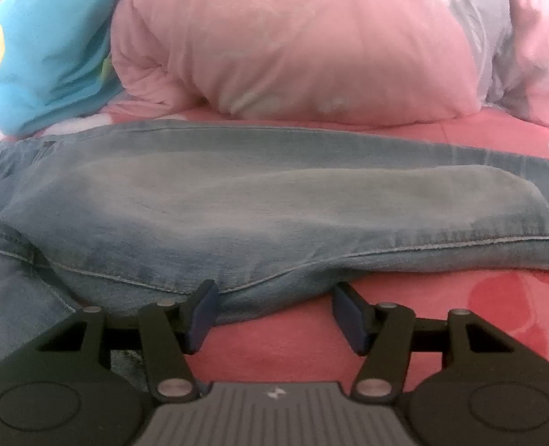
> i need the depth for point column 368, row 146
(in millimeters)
Somewhere near 262 mm.
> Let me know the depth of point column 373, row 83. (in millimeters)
Maybe 273 mm.
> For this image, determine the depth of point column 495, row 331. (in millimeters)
76 mm, roughly.
